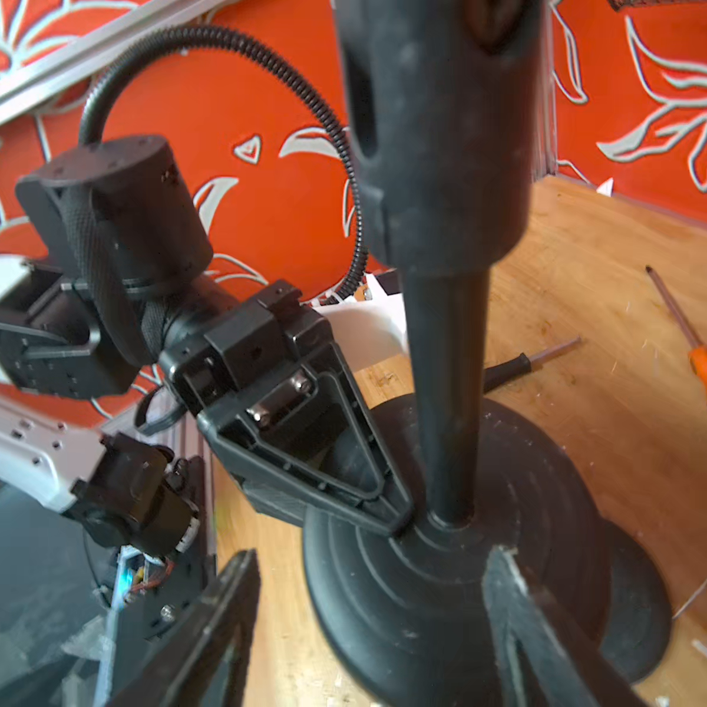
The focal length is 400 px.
tip-to-black pole located at (444, 303) offset ... right: 1.1 cm, up: 6.3 cm and forward: 0.2 cm
